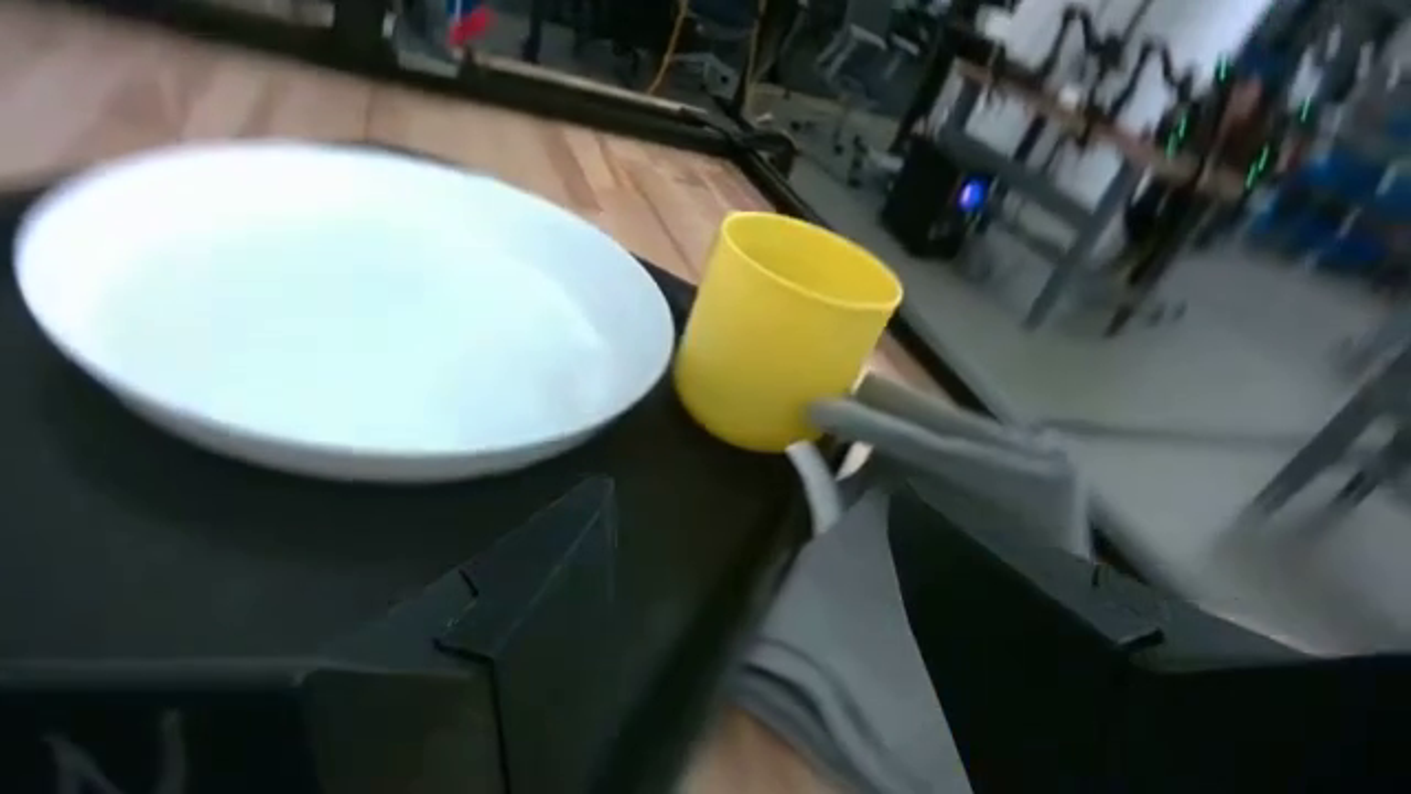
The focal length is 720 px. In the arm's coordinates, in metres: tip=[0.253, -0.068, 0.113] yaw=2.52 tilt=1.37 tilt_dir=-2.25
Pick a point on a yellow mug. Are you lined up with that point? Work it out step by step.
Yellow mug: at (777, 331)
Spot straight below the gripper: below the picture
Gap right in the picture: about 0.039 m
Gap up in the picture: about 0.184 m
Picture right, in the arm's axes = (cos(yaw), sin(yaw)) = (cos(2.52), sin(2.52)) = (-0.813, 0.582)
Picture up, in the arm's axes = (-sin(yaw), cos(yaw)) = (-0.582, -0.813)
Move = gap right * picture right + gap up * picture up = 0.039 * (-0.813, 0.582) + 0.184 * (-0.582, -0.813) = (-0.139, -0.127) m
New position = tip + move = (0.253, -0.068) + (-0.139, -0.127) = (0.114, -0.195) m
Distance to move = sqrt((-0.139)^2 + (-0.127)^2) = 0.188 m
Lined up (within 0.02 m)? 0.188 >= 0.02, so no
